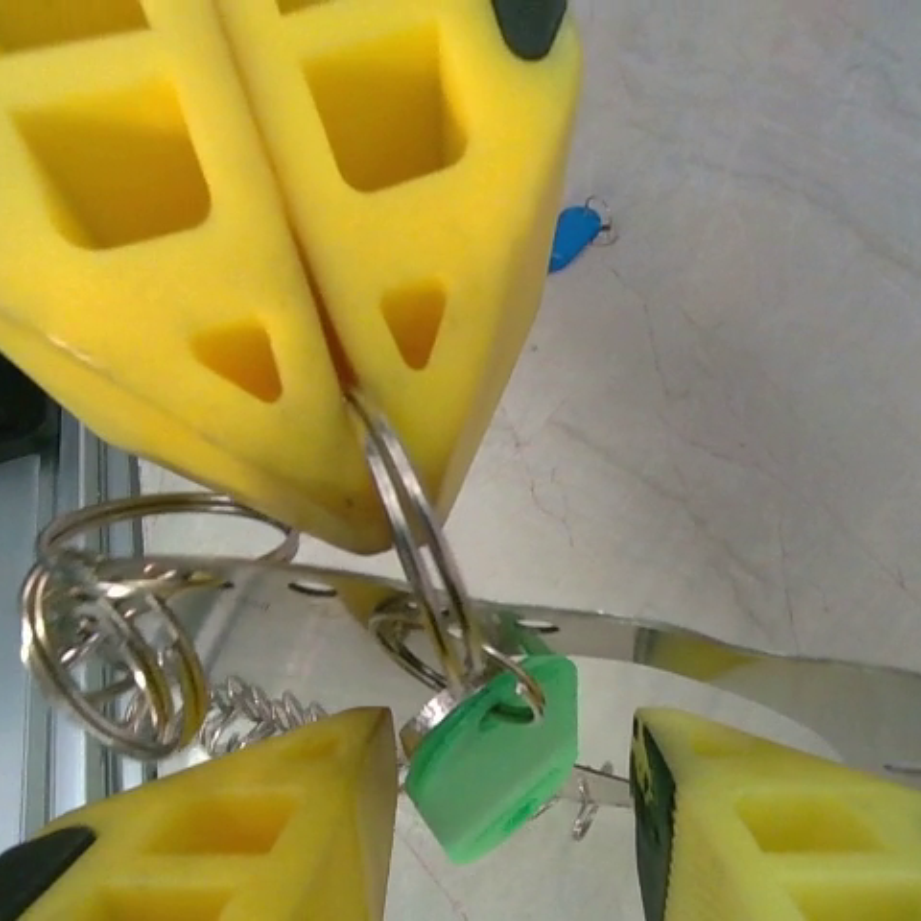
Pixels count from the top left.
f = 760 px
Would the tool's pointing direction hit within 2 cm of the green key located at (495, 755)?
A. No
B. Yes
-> B.
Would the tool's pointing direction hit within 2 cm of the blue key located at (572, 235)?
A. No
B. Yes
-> A.
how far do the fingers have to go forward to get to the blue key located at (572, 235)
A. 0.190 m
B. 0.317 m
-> B.
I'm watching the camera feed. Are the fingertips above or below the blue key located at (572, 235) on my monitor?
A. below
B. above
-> A.
